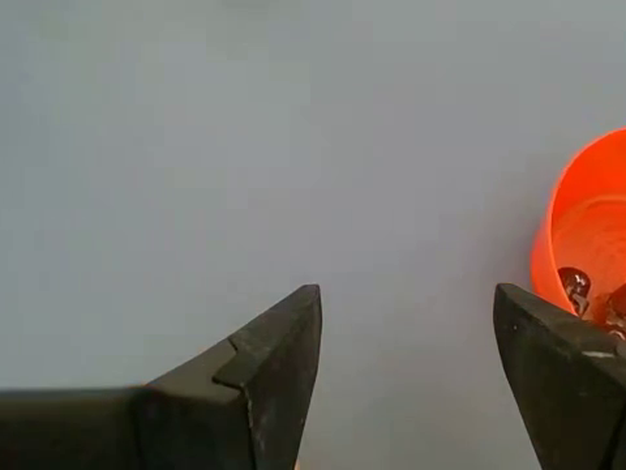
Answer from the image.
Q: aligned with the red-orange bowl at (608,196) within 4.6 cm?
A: Nope.
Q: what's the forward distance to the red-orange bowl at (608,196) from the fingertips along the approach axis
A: 0.106 m.
